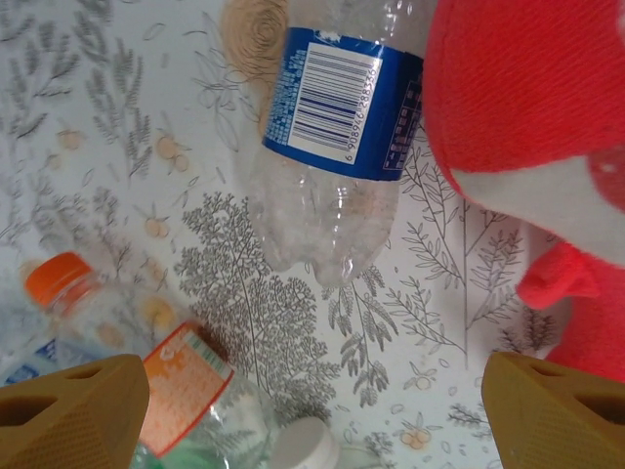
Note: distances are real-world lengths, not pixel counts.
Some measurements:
the point at (369, 236) to the point at (6, 130) straight line: 23 cm
the point at (202, 28) camera depth: 18 cm
the point at (369, 236) compared to the point at (477, 234), nearer: the point at (369, 236)
the point at (219, 161) depth value: 20 cm
depth of the point at (148, 88): 20 cm
the point at (438, 189) camera range: 18 cm
the point at (6, 130) depth value: 22 cm
